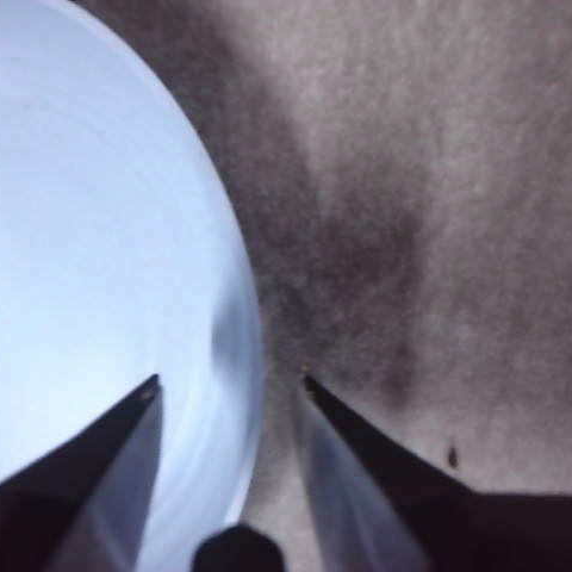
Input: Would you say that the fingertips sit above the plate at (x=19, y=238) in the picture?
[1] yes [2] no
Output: 2
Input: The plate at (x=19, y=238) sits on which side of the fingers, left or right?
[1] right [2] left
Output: 2
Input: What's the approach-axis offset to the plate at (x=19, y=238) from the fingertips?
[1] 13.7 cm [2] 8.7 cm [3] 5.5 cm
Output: 3
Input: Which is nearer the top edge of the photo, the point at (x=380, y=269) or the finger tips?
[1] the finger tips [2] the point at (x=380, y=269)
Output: 2
